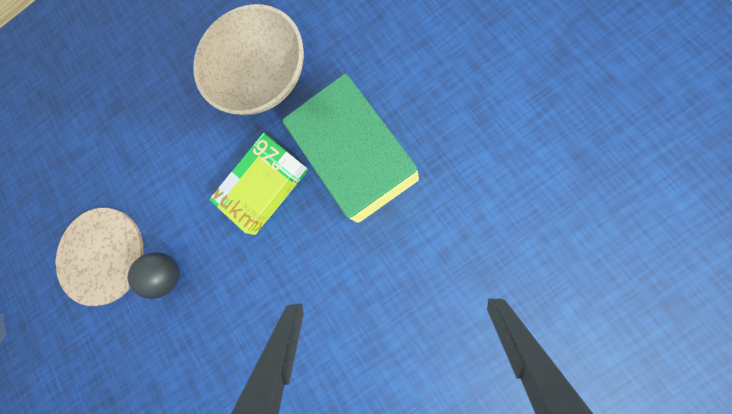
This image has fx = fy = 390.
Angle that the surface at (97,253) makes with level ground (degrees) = 0
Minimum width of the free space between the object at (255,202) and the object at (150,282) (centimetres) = 6
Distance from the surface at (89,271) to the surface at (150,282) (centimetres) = 10
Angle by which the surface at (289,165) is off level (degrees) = 0
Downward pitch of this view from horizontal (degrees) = 76
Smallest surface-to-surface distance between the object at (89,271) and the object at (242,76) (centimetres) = 14
